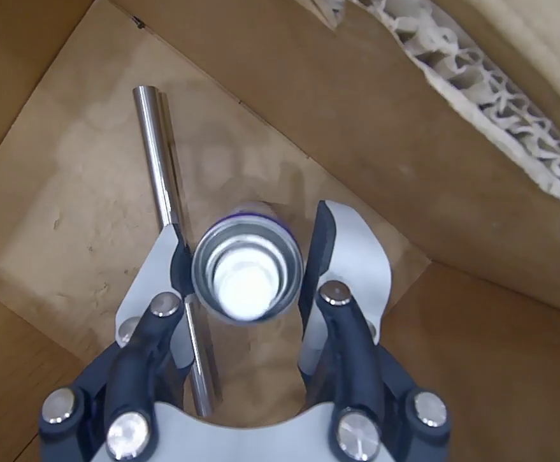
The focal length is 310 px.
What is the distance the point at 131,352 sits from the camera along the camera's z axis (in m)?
0.073

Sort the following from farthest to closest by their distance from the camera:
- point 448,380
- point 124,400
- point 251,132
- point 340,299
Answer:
point 251,132 → point 448,380 → point 340,299 → point 124,400

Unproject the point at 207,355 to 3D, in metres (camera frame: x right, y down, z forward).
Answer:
(-0.052, 0.089, 0.219)

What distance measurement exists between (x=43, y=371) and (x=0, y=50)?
0.195 metres

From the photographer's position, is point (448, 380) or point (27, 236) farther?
point (27, 236)

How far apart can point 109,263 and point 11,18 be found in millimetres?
154

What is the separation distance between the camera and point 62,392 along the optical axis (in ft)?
0.225

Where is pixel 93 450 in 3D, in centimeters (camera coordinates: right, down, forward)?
(-4.0, 4.7, 6.4)

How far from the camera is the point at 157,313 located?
3.23 inches

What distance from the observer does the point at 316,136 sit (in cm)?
15.9

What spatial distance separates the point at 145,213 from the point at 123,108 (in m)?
0.072

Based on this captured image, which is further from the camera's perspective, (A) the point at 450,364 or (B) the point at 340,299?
(A) the point at 450,364

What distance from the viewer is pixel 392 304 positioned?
0.228 metres

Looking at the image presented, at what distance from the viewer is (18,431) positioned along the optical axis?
15.5 centimetres

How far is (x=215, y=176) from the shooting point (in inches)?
8.09

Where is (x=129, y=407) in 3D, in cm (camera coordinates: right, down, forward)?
(-3.1, 3.6, 6.2)

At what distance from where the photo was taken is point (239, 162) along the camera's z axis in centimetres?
20.5

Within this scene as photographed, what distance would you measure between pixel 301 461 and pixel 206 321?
0.174 meters

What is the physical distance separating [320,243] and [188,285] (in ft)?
0.154

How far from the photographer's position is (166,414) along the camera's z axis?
0.062m

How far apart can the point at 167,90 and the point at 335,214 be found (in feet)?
0.500

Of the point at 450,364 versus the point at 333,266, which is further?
the point at 450,364

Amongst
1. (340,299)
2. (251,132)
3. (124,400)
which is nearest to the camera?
(124,400)
